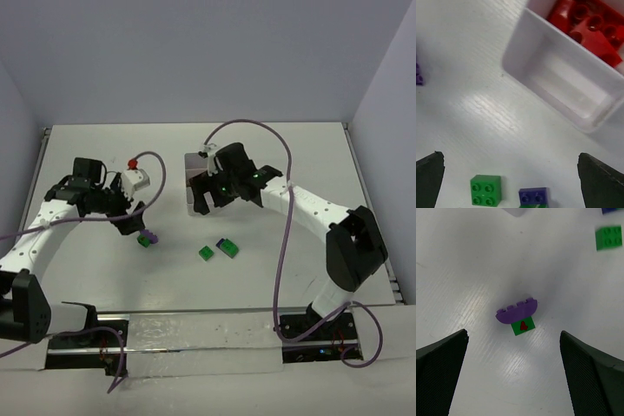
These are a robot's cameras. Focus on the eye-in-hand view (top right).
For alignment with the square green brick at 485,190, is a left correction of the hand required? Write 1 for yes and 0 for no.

1

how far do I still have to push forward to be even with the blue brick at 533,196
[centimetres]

3.3 cm

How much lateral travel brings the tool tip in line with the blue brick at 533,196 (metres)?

0.023 m right

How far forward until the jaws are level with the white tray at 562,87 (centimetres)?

11.3 cm

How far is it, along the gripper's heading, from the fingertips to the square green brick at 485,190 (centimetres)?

3.8 cm

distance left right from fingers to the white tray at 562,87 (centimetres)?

5.0 cm right

